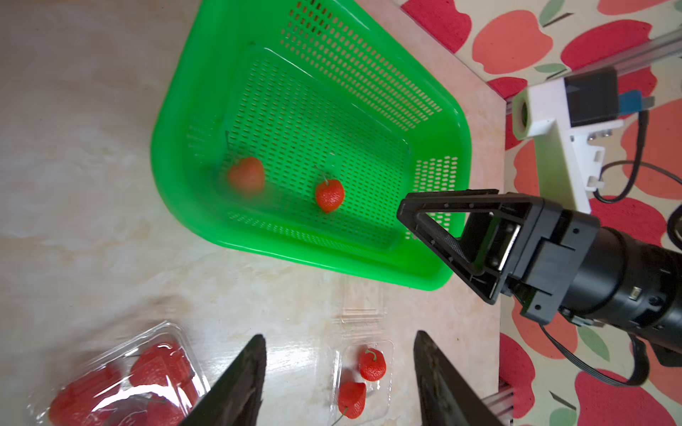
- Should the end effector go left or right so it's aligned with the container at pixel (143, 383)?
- Easy: left.
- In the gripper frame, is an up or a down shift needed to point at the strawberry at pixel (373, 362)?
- For pointing at the strawberry at pixel (373, 362), the required vertical shift in the gripper frame is down.
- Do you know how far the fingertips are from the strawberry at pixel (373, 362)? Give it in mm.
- Estimated at 291 millimeters.
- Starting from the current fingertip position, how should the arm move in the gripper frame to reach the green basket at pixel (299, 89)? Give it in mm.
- 51 millimeters to the left, 78 millimeters up and 290 millimeters forward in the hand's frame.
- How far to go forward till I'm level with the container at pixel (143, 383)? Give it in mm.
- Approximately 56 millimeters.
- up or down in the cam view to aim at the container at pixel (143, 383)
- Shift down, then it points at the container at pixel (143, 383).
